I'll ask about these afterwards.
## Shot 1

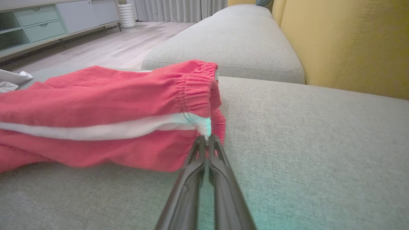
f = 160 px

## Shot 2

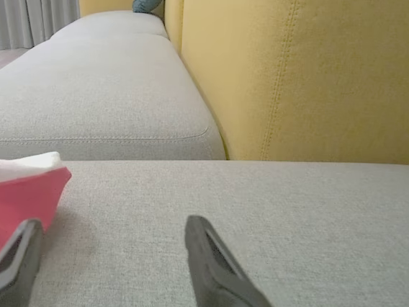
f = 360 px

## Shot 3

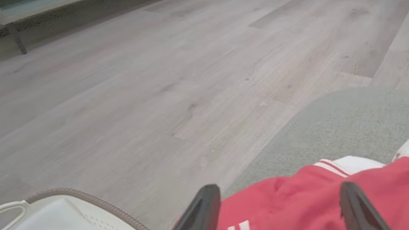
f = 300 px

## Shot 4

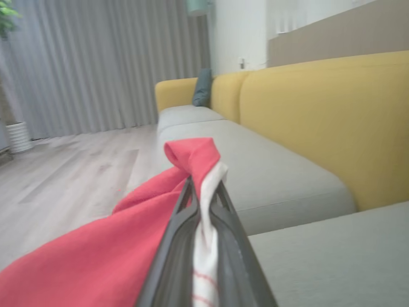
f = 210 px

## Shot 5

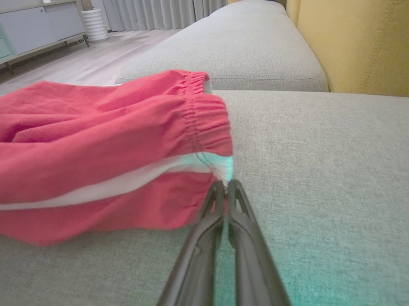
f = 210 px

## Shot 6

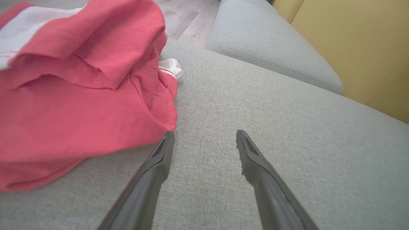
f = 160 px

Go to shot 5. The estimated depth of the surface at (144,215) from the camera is 12 cm.
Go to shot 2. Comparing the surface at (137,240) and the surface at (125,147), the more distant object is the surface at (125,147).
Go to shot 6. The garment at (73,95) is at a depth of 11 cm.
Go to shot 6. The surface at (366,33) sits 60 cm from the camera.
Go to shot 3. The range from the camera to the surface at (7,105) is 125 cm.
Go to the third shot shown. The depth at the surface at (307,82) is 111 cm.
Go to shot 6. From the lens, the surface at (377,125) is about 32 cm away.
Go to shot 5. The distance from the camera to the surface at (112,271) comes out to 12 cm.
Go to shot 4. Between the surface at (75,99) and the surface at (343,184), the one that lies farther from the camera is the surface at (75,99).
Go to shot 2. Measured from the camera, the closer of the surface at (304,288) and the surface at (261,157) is the surface at (304,288).
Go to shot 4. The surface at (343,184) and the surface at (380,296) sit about 43 cm from each other.
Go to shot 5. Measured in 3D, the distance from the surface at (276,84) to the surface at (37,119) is 44 cm.
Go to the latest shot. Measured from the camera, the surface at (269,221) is 6 cm away.
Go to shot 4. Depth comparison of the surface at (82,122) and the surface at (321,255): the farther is the surface at (82,122).
